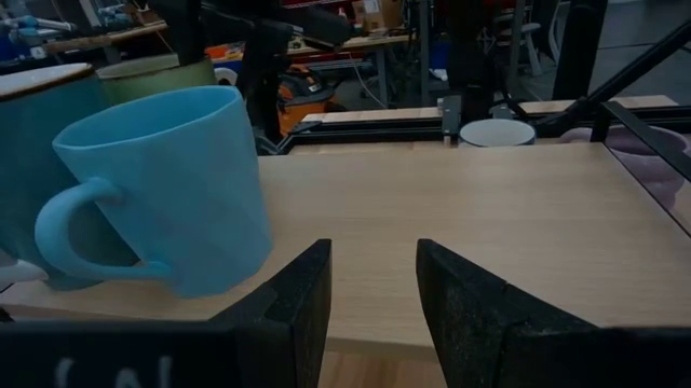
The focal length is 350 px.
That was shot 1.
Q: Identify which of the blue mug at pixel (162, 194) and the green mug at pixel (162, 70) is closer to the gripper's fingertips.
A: blue mug
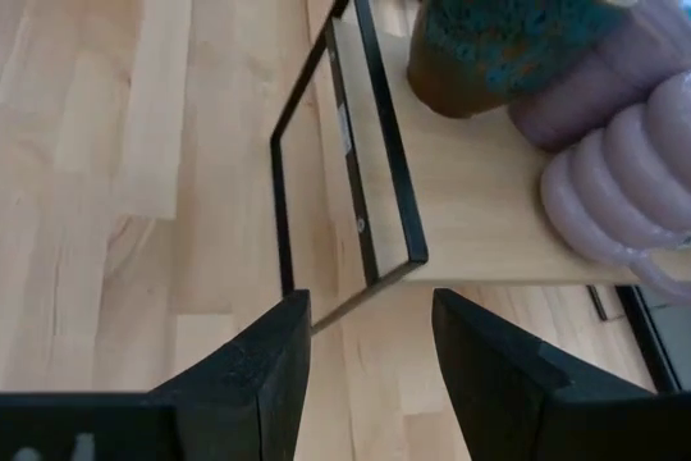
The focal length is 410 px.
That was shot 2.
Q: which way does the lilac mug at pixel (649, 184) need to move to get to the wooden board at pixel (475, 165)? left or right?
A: left
